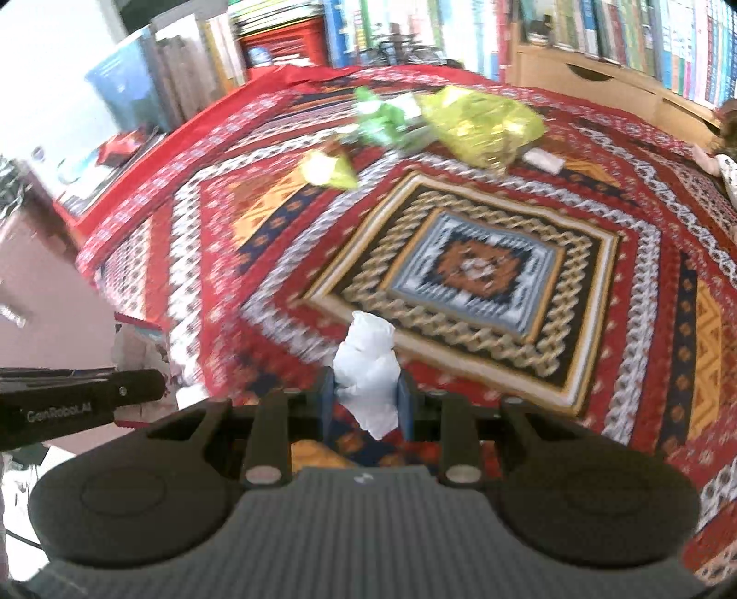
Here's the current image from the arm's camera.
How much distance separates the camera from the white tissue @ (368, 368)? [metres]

about 0.141 m

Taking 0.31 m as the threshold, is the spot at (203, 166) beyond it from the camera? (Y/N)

Y

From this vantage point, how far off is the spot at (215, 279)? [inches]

about 12.5 in

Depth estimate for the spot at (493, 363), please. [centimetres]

about 22.3 cm

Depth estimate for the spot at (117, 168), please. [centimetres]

about 47.3 cm

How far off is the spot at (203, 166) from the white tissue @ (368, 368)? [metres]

about 0.458 m

